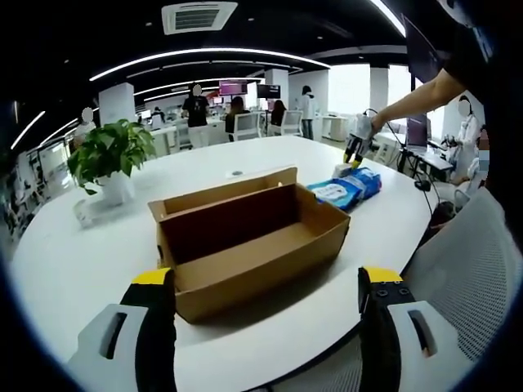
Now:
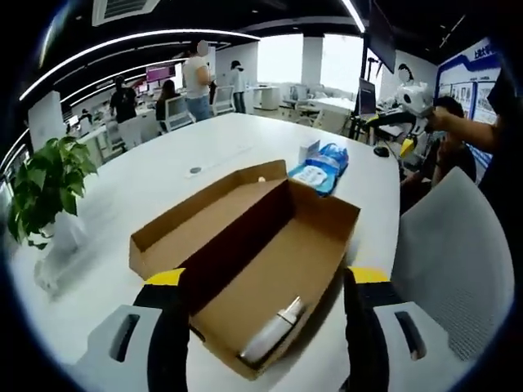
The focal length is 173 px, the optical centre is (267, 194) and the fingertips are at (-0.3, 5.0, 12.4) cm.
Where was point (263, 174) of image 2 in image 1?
[281, 179]
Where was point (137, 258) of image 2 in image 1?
[158, 210]
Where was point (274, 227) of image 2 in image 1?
[276, 223]
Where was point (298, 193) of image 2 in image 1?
[302, 198]
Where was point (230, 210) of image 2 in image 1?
[239, 197]
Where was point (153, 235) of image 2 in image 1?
[180, 206]
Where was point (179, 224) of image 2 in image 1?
[203, 204]
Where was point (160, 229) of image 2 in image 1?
[187, 203]
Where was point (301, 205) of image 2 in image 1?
[304, 209]
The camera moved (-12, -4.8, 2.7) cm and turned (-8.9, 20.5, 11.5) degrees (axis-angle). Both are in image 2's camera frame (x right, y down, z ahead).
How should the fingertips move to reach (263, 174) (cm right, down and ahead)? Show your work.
Same point in image 1: (281, 179)
Lens distortion: small
With the camera's turn undone = (281, 179) rotated by (8.9, -20.5, -11.5) degrees = (211, 154)
Parallax in x = 211 - 263 = -52 px
Pixels from centre = 211 - 267 = -56 px
Depth = (focal length * move right - pixels from centre * move ahead) / parallax = (173 * (-12) - (-56) * 2.7) / (-52) = (-2076 - (-151.2)) / (-52) = -1924.8 / (-52) = 37.0 cm
Right of the camera = (x - centre x) * depth / focal length = (263 - 267) * 37.0 / 173 = -0.9 cm
Down from the camera = (y - centre y) * depth / focal length = (174 - 194) * 37.0 / 173 = -4.3 cm
From the fingertips = (right, down, depth) - fingertips = (-0.9, -4.3, 37.0) - (-0.3, 5.0, 12.4) = (-0.6, -9.3, 24.6) cm
Between the fingers? no
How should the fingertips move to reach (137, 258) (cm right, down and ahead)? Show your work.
Same point in image 1: (158, 210)
Lens distortion: too large to triangulate
Depth ~ 19.1 cm
Right of the camera ~ -19.5 cm
Down from the camera ~ 9.6 cm
From the fingertips = (right, down, depth) - fingertips = (-19.5, 9.6, 19.1) - (-0.3, 5.0, 12.4) = (-19.2, 4.6, 6.7) cm
Between the fingers? no
